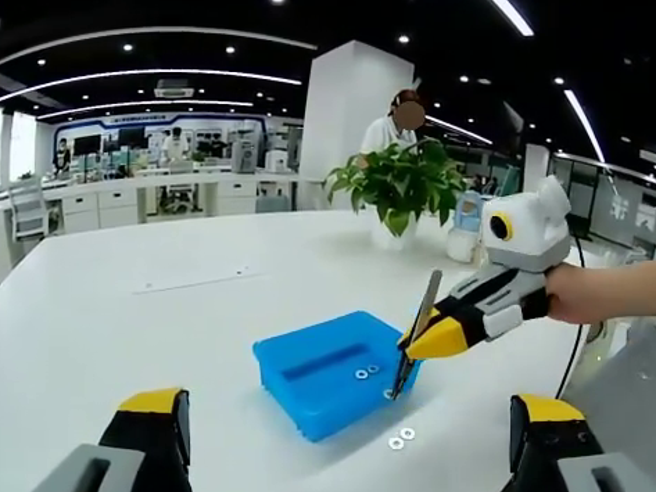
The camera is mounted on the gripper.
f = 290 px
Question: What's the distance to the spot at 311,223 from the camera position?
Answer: 108.2 cm from the camera.

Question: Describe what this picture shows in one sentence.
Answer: A hand-held gripper with yellow tips holds tweezers over a blue tray with small metal rings, on a white table in a large office or lab with a potted plant and people in the background.

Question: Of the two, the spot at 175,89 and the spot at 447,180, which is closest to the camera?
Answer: That would be the spot at 447,180.

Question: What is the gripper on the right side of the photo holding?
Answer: Metal tweezers

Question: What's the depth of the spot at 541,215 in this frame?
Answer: It's roughly 19.4 cm from the lens.

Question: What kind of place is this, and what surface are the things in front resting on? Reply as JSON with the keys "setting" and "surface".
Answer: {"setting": "open office or lab", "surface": "white table"}

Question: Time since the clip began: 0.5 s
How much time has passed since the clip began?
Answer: 0.5 seconds

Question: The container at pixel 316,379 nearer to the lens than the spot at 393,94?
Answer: Yes

